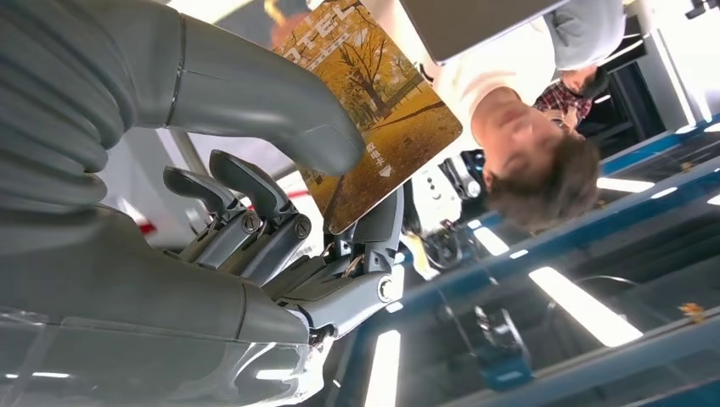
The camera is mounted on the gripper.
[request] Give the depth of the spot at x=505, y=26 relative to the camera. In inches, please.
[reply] 10 in
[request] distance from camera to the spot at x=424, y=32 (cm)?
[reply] 26 cm
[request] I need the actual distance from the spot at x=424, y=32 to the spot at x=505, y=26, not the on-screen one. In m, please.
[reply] 0.05 m
